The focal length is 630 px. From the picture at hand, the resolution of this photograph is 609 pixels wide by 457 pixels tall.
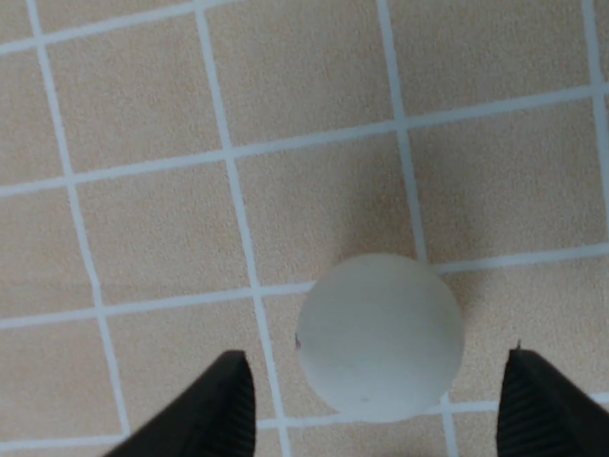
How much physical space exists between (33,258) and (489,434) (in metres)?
0.139

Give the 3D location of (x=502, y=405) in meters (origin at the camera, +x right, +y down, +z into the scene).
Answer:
(0.036, 0.032, 0.110)

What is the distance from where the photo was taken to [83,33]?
178 millimetres

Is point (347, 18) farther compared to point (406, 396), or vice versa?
point (347, 18)

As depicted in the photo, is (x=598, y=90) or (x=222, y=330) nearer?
(x=598, y=90)

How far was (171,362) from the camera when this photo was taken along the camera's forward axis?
0.609 ft

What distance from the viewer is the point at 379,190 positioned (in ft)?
0.534

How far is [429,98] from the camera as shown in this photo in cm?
15.6

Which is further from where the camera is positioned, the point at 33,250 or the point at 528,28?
the point at 33,250

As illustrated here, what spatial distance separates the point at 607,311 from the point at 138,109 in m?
0.134

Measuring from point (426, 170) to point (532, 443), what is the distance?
8.1cm

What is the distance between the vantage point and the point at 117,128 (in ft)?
0.589

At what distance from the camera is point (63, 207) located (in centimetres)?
18.7

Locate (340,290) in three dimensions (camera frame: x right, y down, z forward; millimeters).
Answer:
(8, 14, 139)

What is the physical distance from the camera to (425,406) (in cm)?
13.6

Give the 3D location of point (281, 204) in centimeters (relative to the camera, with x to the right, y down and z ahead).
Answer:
(-0.6, -0.7, 17.0)

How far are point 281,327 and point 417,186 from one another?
0.179 ft

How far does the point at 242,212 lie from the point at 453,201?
5.7 cm

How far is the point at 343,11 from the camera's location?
0.522ft

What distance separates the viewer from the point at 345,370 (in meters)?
0.135

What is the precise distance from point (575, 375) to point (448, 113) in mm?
75

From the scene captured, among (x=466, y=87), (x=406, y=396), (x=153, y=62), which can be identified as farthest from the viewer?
(x=153, y=62)

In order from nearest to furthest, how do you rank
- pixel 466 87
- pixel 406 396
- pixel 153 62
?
pixel 406 396
pixel 466 87
pixel 153 62
